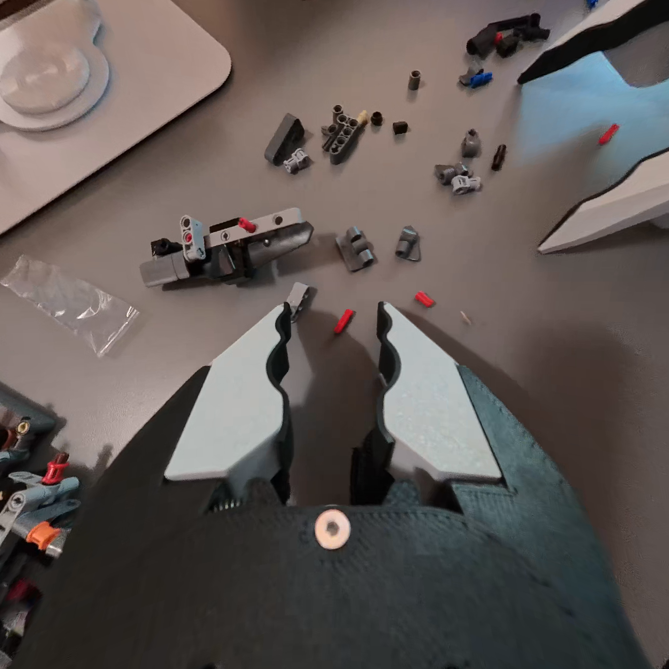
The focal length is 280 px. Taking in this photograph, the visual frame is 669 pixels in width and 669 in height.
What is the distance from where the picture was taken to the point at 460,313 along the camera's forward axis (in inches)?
6.23

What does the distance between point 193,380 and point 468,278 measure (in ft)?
0.494

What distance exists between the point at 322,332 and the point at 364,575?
122 millimetres

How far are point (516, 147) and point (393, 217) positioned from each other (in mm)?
96

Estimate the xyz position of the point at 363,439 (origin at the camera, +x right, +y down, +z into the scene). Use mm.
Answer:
(15, 54, 144)

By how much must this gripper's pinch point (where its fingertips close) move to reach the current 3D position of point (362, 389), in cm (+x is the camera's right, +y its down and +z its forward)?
(1.5, 4.5, -0.1)

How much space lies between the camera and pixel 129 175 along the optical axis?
189mm

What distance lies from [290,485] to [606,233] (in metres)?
0.203

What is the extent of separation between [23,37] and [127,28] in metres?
0.081

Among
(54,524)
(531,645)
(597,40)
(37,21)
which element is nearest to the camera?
(531,645)

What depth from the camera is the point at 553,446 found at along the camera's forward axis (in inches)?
5.52

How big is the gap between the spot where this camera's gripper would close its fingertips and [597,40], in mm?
212

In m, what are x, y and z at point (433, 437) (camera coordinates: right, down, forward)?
(0.024, 0.025, 0.069)

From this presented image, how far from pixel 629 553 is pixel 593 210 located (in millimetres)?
161

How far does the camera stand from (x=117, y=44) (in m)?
0.214

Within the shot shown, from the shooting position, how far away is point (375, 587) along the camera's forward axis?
0.140ft

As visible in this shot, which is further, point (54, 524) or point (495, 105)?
point (495, 105)

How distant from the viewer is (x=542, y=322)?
0.510 feet

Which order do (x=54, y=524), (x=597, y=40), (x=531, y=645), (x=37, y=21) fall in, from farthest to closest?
(x=37, y=21) > (x=597, y=40) > (x=54, y=524) > (x=531, y=645)

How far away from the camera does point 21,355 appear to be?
0.529ft

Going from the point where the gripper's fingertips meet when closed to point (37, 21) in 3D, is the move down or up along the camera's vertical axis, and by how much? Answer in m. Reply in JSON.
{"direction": "up", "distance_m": 0.232}

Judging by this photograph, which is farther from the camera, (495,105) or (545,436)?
(495,105)

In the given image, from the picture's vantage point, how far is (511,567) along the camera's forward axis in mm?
45

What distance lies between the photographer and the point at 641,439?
0.139 meters

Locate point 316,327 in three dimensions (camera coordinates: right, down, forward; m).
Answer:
(-0.010, -0.004, 0.160)

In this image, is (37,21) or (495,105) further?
(37,21)

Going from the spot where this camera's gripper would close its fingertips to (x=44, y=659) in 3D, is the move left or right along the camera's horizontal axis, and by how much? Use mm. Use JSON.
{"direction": "left", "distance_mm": 41}
